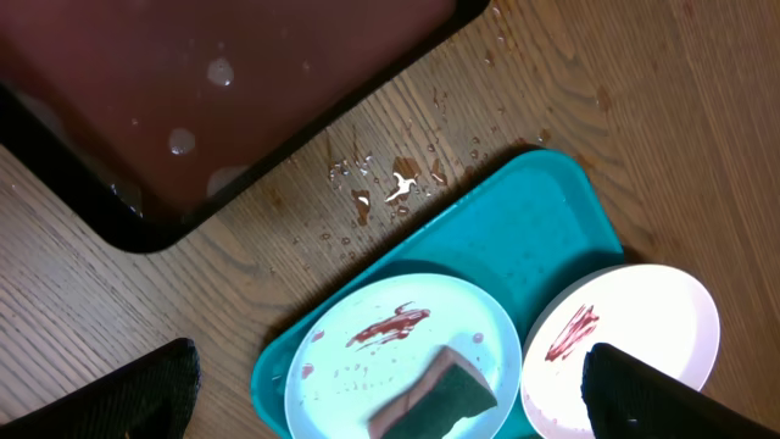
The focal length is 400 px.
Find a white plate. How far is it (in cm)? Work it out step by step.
Position in the image: (653, 305)
Edge pixels: (522, 386), (713, 302)
Size in pixels = sqrt((713 - 522)^2 + (386 - 302)^2) = 209 px
Actual size ≈ 17.6 cm
Distance from the camera = focal length * actual size / size in pixels = 400 * 17.6 / 209 = 33.7 cm
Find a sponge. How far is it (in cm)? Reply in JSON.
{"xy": [451, 395], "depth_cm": 30.3}
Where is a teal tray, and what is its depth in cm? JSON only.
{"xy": [521, 237], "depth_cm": 31.7}
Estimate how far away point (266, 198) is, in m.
0.267
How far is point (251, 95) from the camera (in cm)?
24.7
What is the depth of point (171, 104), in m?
0.238
